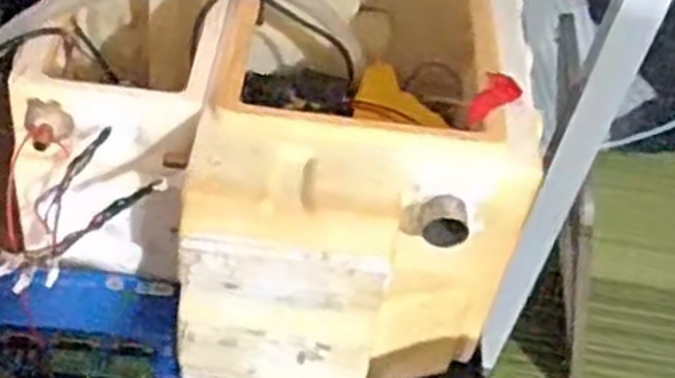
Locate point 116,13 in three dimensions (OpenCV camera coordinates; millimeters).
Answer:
(-220, -175, 916)

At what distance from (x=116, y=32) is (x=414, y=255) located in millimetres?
420

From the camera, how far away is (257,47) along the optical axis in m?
0.958

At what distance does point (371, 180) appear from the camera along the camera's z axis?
63.9 cm

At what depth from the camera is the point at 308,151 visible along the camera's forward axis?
2.117 ft

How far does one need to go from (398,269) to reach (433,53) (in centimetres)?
38.2

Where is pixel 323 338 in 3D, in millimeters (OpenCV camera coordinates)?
(-11, 109, 682)

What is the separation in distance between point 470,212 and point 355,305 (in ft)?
0.353

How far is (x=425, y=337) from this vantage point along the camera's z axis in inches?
28.96

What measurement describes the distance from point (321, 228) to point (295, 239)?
1.8 cm

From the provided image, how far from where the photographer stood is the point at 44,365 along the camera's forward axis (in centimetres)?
70.2

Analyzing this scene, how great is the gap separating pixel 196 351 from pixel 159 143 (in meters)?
0.158

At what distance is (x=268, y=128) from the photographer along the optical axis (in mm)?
649

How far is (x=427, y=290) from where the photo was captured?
69.7cm

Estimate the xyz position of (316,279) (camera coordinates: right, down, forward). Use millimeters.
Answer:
(-15, 60, 620)

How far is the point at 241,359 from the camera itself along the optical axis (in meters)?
0.691

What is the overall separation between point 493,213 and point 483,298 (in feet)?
0.295

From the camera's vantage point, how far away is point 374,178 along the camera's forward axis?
64.2cm
